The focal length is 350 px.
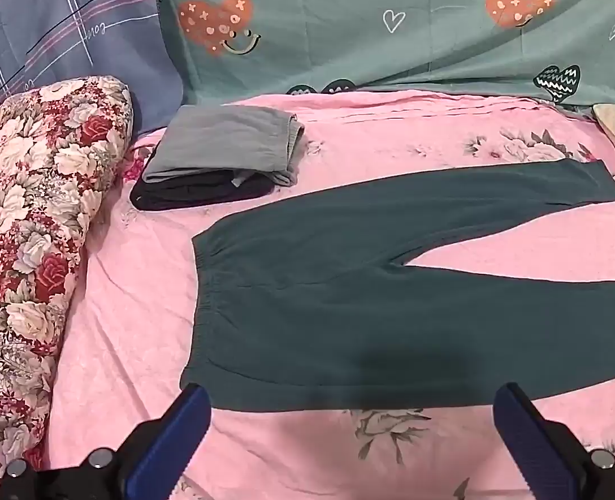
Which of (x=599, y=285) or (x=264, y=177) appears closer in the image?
(x=599, y=285)

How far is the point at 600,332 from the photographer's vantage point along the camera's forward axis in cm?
27.9

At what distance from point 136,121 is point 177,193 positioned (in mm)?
302

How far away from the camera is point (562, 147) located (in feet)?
1.720

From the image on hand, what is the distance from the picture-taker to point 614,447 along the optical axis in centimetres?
18.8

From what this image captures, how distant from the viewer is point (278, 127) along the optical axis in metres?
0.487

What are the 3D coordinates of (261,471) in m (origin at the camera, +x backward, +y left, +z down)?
(-0.252, 0.045, 0.186)

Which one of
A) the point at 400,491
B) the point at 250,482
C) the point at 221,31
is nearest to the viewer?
the point at 400,491

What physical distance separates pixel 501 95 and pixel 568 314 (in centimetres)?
52.1

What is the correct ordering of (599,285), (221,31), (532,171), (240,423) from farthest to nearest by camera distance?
(221,31) → (532,171) → (599,285) → (240,423)

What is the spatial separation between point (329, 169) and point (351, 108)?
6.89 inches

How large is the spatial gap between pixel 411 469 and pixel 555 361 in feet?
0.605

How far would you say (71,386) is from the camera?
334 millimetres

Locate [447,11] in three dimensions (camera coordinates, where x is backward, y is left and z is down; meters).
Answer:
(-0.512, -0.244, -0.467)

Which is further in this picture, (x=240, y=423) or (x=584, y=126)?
(x=584, y=126)

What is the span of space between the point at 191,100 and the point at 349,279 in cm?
56.3

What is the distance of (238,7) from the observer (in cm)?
52.3

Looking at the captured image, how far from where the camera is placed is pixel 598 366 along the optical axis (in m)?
0.254

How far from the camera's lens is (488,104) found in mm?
596

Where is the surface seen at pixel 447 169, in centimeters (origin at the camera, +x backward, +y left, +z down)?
(-49.3, -21.0, -12.7)

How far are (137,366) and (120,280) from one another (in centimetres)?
14.0

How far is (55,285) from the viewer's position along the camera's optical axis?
381 mm

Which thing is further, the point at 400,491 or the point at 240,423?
the point at 240,423
